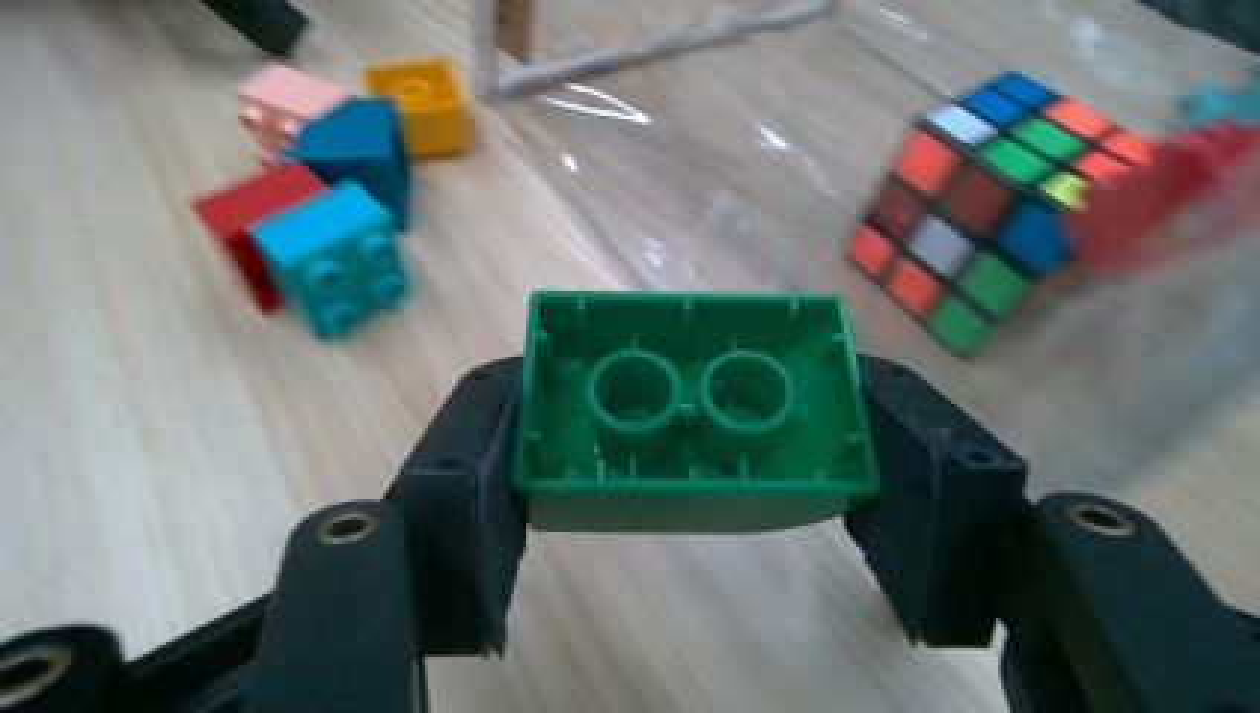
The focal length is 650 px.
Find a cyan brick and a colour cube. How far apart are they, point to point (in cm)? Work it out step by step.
Cyan brick: pixel (328, 251), depth: about 17.0 cm
Colour cube: pixel (985, 218), depth: about 17.8 cm
Gap in the image plane: about 17.8 cm
Depth gap = 17.8 - 17.0 = 0.8 cm
Distance = sqrt(gap in the image plane^2 + depth gap^2) = sqrt(17.8^2 + 0.8^2) = 17.8 cm
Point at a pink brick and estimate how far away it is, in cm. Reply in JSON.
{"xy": [286, 102], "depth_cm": 20.5}
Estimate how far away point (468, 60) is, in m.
0.287
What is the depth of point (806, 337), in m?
0.089
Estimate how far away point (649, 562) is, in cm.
15.7
